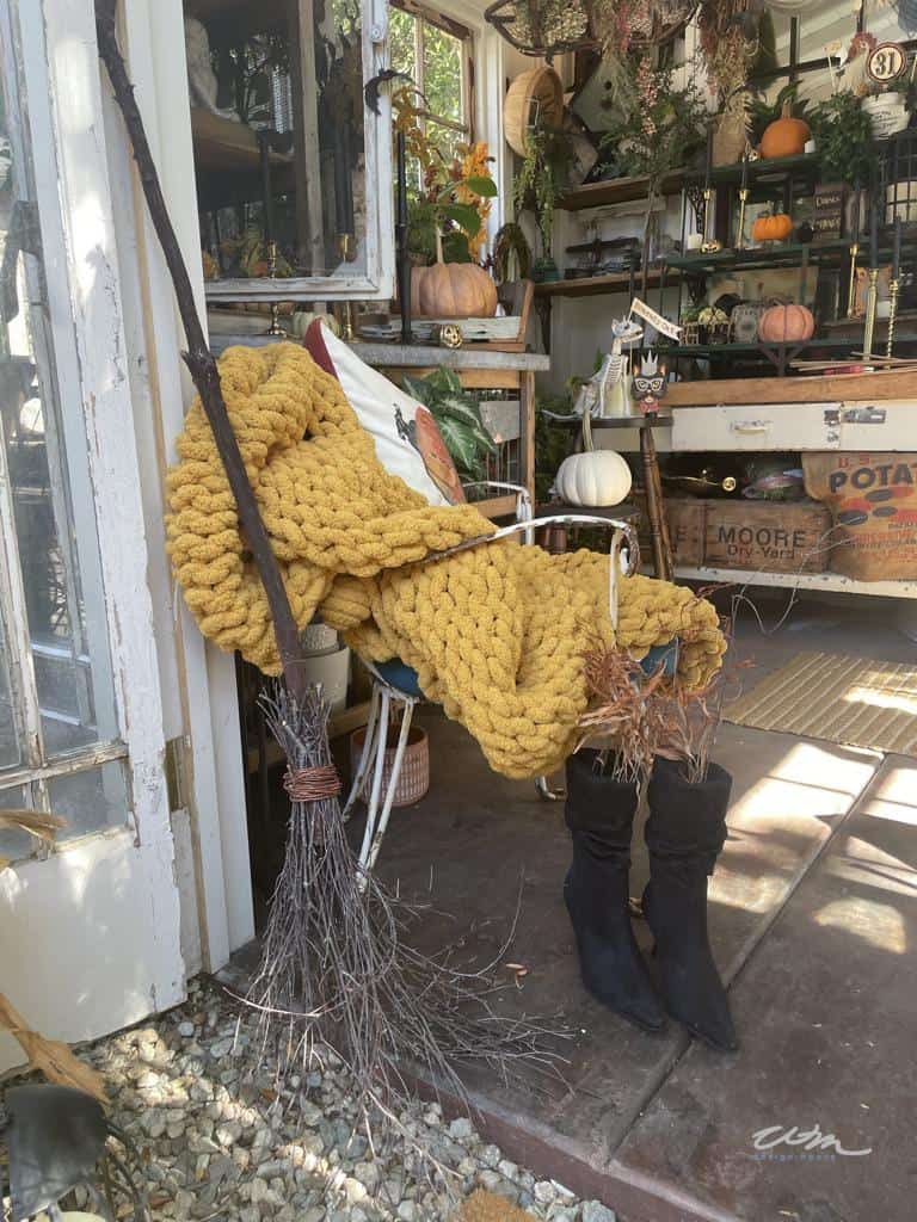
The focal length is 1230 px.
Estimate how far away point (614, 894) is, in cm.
176.8
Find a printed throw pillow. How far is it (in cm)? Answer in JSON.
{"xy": [389, 419], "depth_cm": 201.6}
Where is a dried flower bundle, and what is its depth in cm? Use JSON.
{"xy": [653, 711], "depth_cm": 165.7}
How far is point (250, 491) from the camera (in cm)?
168.3
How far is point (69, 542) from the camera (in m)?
1.68
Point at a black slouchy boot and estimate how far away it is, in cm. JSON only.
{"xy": [684, 896], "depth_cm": 169.5}
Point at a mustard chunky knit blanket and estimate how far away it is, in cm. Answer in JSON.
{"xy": [377, 582], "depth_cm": 177.2}
